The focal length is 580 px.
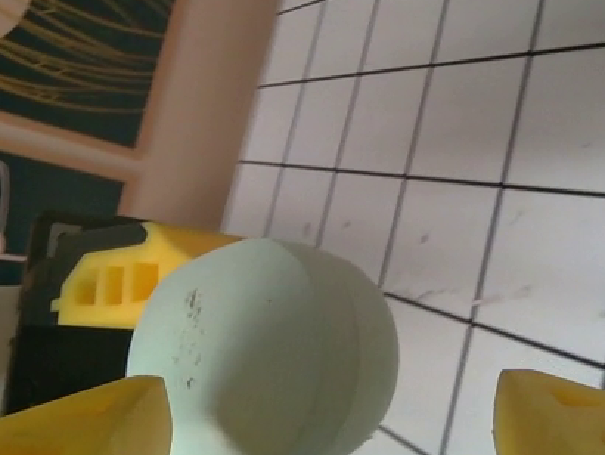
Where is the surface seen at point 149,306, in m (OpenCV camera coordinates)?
(-0.031, 0.016, 0.122)

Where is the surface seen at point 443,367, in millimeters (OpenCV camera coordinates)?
(103, 101, 427)

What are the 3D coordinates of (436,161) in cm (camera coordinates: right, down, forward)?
(10.9, -5.4, 47.1)

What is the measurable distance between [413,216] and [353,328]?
1.291ft

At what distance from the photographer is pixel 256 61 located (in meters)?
0.783

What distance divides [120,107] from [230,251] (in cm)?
68.5

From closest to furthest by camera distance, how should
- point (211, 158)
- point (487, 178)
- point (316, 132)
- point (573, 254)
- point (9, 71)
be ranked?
point (573, 254) < point (487, 178) < point (316, 132) < point (9, 71) < point (211, 158)

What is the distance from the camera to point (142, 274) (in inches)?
5.90

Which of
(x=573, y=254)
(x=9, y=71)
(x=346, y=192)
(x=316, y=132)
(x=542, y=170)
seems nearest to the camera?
(x=573, y=254)

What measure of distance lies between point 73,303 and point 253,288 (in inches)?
3.23

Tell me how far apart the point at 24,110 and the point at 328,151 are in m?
0.368

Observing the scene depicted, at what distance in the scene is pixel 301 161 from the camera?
0.633m

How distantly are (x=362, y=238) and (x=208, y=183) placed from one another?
33.9 centimetres

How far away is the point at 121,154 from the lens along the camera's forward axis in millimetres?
746

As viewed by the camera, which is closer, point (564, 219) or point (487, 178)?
point (564, 219)

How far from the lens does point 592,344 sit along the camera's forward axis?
341 mm

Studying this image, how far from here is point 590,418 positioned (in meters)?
0.073

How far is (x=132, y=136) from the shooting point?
0.750 m

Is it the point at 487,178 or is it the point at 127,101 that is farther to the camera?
the point at 127,101

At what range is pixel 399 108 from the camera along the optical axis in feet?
1.708

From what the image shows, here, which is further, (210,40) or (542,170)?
(210,40)

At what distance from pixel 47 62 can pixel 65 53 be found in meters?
0.023

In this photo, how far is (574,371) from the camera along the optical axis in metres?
0.348
